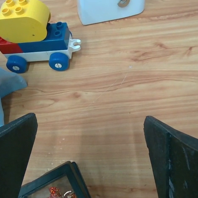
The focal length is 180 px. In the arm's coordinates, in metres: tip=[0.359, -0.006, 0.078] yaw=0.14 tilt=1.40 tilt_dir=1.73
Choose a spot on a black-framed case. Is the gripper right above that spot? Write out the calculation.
Black-framed case: pixel (74, 175)
Going straight down, the gripper lands at: (99, 140)
Error right in the image ~ -0.019 m
Error up in the image ~ -0.041 m
Image right, in the arm's axes = (cos(yaw), sin(yaw)) = (cos(0.14), sin(0.14)) = (0.990, 0.140)
Image up, in the arm's axes = (-sin(yaw), cos(yaw)) = (-0.140, 0.990)
Move = error right * image right + error up * image up = -0.019 * (0.990, 0.140) + (-0.041) * (-0.140, 0.990) = (-0.013, -0.043) m
Goal = tip + move = (0.359, -0.006) + (-0.013, -0.043) = (0.346, -0.049) m
Length of the move = sqrt((-0.013)**2 + (-0.043)**2) = 0.045 m
Lined up (within 0.02 m)? 0.045 >= 0.02, so no
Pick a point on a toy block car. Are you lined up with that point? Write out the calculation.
Toy block car: pixel (32, 36)
Going straight down, the gripper lands at: (99, 140)
Error right in the image ~ -0.077 m
Error up in the image ~ 0.115 m
Image right, in the arm's axes = (cos(yaw), sin(yaw)) = (cos(0.14), sin(0.14)) = (0.990, 0.140)
Image up, in the arm's axes = (-sin(yaw), cos(yaw)) = (-0.140, 0.990)
Move = error right * image right + error up * image up = -0.077 * (0.990, 0.140) + 0.115 * (-0.140, 0.990) = (-0.092, 0.103) m
Goal = tip + move = (0.359, -0.006) + (-0.092, 0.103) = (0.267, 0.097) m
Length of the move = sqrt((-0.092)**2 + 0.103**2) = 0.138 m
Lined up (within 0.02 m)? 0.138 >= 0.02, so no
